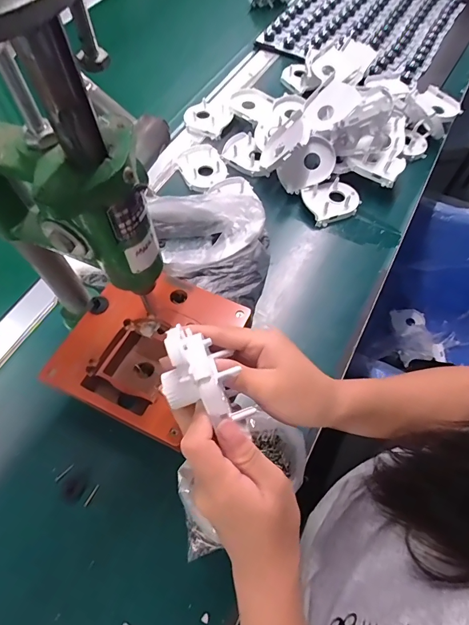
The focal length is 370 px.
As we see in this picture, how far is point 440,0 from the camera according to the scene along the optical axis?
2.525ft

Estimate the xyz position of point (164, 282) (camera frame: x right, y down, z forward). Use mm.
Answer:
(-73, -31, 402)

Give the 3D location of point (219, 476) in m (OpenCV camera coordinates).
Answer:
(-0.008, 0.098, 0.221)

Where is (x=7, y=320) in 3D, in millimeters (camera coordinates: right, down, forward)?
(-270, 11, 457)

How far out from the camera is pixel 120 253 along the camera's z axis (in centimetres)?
24.7

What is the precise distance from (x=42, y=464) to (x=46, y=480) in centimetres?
1.7

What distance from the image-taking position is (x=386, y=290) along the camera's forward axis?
2.836 feet

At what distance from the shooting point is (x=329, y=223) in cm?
52.4

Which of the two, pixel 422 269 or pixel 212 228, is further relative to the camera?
pixel 422 269

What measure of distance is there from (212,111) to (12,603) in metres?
0.669

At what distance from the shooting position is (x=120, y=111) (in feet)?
0.917

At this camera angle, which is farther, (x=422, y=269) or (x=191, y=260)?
(x=422, y=269)

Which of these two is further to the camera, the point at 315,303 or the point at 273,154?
the point at 273,154

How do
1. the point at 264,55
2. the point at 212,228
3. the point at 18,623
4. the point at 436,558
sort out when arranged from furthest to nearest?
the point at 264,55
the point at 212,228
the point at 18,623
the point at 436,558

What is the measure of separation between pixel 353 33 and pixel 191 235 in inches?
21.32

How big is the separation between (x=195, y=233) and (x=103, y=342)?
0.694ft

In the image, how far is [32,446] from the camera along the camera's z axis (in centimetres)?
37.8

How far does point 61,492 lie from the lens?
360mm

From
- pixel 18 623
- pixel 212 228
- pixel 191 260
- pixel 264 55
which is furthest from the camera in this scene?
pixel 264 55

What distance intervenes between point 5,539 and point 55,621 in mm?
83

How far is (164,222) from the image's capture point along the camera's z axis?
1.638 feet

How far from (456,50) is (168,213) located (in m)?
0.635

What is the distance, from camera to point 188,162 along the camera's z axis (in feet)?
1.897
